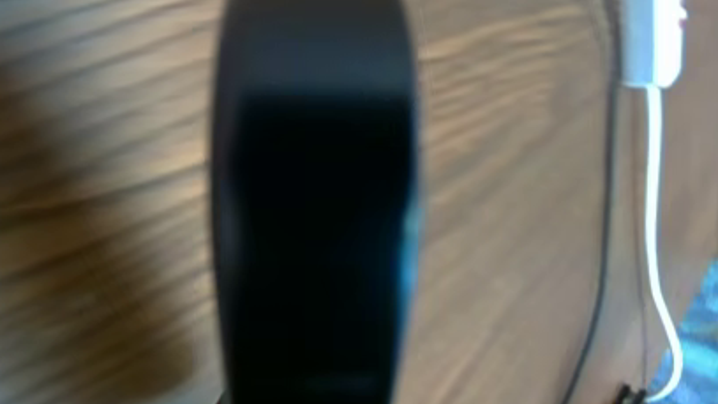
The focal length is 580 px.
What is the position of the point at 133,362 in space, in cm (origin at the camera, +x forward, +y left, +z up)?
(15.9, 6.5, -4.6)

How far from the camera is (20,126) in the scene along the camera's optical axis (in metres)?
0.128

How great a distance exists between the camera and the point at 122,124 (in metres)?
0.148

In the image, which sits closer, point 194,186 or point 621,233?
point 194,186

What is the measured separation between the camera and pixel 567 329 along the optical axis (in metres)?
0.426

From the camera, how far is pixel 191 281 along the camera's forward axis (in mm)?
171

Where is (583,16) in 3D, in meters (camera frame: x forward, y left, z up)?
(0.382, -0.144, 0.120)

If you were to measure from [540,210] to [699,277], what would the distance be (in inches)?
20.86

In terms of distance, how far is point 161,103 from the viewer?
15.7 centimetres

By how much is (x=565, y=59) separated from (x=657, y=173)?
0.656 feet

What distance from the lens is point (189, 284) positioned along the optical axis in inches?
6.73

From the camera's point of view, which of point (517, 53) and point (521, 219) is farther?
point (521, 219)

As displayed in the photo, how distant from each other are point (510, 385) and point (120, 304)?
27.6 centimetres

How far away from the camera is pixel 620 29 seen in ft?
1.442

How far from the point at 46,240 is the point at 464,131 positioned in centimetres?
20.2

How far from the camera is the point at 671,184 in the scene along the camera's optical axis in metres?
0.609

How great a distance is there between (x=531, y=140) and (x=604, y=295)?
196 mm

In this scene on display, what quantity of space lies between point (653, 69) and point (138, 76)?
16.13 inches

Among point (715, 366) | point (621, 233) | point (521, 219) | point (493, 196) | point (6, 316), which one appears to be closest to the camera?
point (6, 316)

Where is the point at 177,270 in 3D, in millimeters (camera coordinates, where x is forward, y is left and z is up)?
(167, 54, -20)

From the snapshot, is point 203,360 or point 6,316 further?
point 203,360

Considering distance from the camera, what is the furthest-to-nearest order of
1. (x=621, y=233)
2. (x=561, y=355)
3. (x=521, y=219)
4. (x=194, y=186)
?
(x=621, y=233) → (x=561, y=355) → (x=521, y=219) → (x=194, y=186)

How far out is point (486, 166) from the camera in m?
0.306
